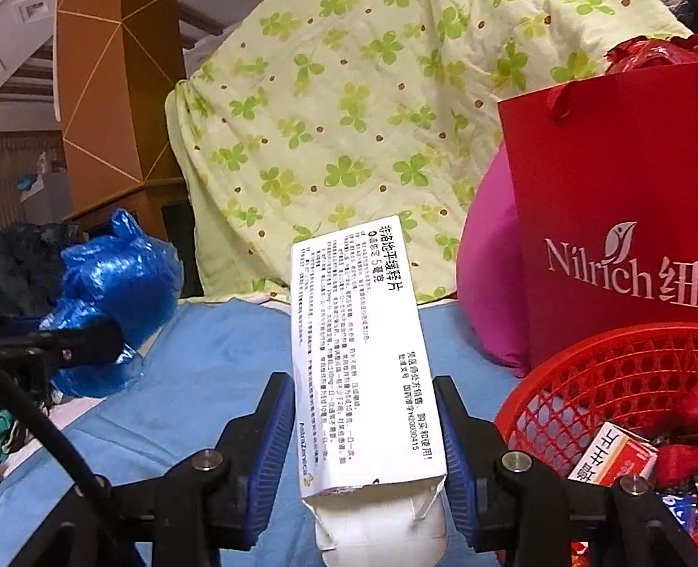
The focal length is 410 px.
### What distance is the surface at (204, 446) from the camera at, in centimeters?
About 48.7 cm from the camera.

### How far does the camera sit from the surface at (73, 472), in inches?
The camera is 2.3 in from the surface at (73, 472).

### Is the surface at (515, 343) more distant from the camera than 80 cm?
No.

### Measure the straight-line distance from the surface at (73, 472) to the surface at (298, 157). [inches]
Best guess: 45.9 in.

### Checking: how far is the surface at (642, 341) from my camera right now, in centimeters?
Estimated at 23.2 cm.

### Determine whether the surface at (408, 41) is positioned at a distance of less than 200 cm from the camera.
Yes.

